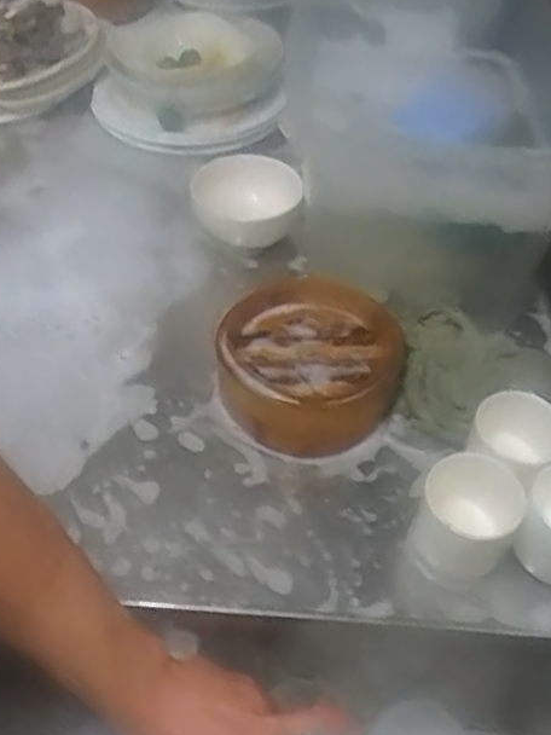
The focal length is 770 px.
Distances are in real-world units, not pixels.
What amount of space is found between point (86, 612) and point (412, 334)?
337 mm

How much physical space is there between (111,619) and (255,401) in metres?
0.189

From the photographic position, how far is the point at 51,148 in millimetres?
894

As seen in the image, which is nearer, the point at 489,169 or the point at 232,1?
the point at 489,169

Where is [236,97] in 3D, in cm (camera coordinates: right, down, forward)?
(-4.6, -31.7, 90.7)

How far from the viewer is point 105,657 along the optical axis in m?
0.473

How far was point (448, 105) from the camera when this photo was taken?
0.854m

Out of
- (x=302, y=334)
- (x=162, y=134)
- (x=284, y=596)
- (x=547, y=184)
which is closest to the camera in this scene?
(x=284, y=596)

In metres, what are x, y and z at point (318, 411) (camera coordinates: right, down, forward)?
(0.032, 0.033, 0.570)

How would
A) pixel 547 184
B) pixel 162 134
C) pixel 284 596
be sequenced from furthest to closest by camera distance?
pixel 162 134
pixel 547 184
pixel 284 596

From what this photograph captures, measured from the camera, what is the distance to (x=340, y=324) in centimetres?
65.4

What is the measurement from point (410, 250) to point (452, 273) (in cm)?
5.1

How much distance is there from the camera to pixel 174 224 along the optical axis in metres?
0.800

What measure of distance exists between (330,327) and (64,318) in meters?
0.245

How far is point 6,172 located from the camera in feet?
2.832

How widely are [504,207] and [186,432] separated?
0.315m

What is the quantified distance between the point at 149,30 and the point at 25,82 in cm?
17.0

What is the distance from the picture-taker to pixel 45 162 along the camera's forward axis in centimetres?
88.0

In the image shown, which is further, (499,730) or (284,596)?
(499,730)

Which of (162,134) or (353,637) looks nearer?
(353,637)

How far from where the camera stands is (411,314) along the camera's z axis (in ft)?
2.201

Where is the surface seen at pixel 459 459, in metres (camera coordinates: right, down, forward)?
(0.128, 0.064, 0.532)

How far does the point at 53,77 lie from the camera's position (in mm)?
912
